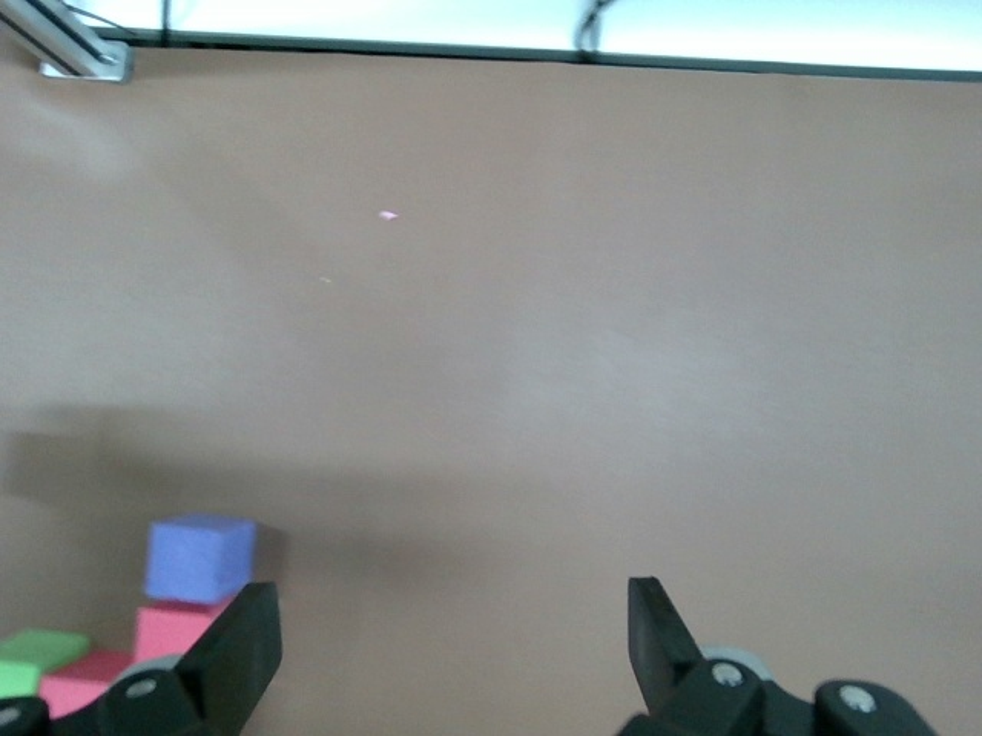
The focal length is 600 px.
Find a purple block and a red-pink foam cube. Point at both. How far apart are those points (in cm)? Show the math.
Purple block: at (200, 555), depth ~ 48.2 cm
Red-pink foam cube: at (72, 686), depth ~ 48.1 cm
Offset in the image plane ~ 14.9 cm
Depth offset = 48.2 - 48.1 = 0.1 cm
Straight-line distance = sqrt(offset in the image plane**2 + depth offset**2) = sqrt(14.9**2 + 0.1**2) = 14.9 cm
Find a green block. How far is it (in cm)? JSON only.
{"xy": [32, 652], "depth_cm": 51.0}
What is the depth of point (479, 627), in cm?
52.6
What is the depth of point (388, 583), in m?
0.534
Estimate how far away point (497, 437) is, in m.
0.539
